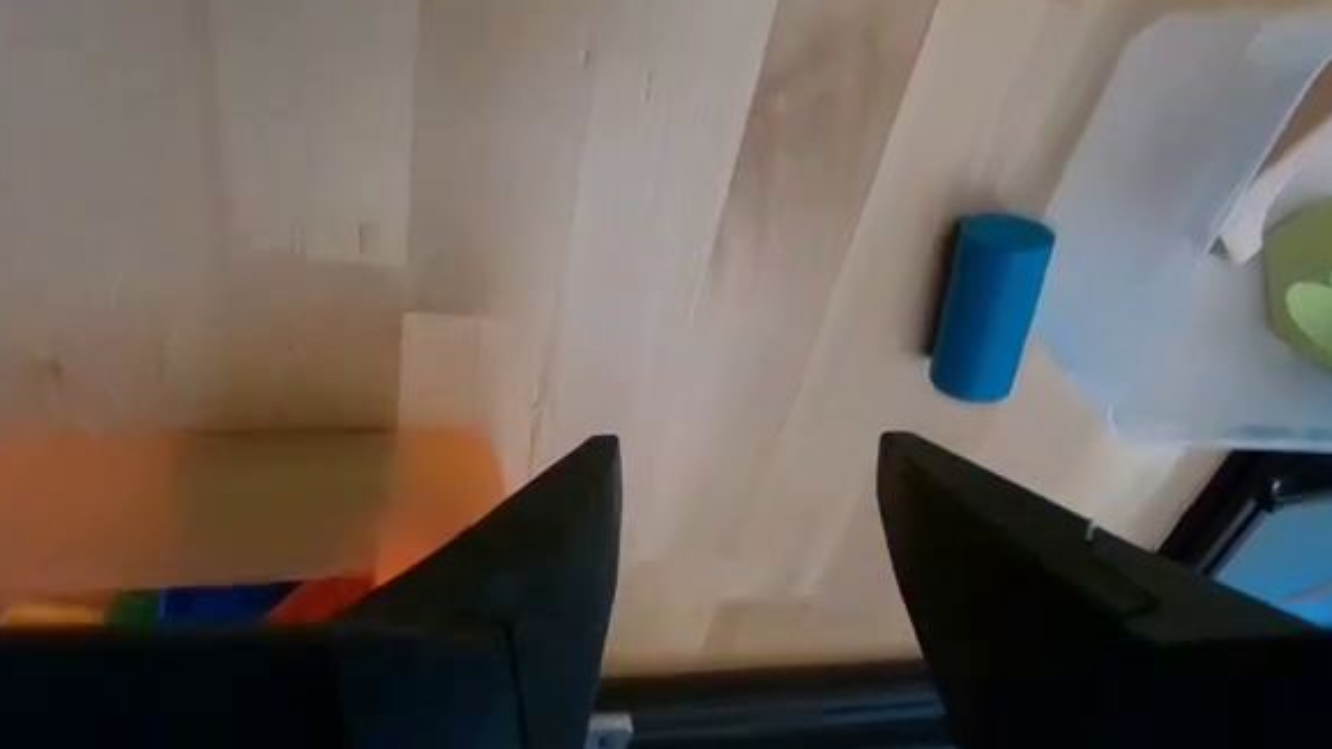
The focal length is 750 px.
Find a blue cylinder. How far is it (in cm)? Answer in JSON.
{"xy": [987, 305], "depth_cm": 24.5}
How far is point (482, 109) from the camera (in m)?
0.203
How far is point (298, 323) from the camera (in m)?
0.225
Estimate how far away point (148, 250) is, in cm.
20.4
